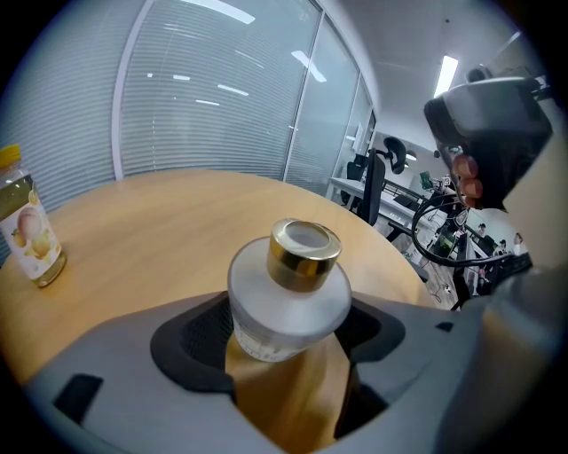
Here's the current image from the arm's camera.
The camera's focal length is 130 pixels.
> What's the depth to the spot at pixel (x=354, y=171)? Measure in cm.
184.1
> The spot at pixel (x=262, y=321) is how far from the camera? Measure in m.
0.048
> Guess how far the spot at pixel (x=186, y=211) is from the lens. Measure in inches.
9.0
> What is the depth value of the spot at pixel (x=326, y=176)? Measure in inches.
67.0
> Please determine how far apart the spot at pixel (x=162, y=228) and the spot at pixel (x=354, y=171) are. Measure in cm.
229.1
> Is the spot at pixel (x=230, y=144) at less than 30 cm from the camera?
no
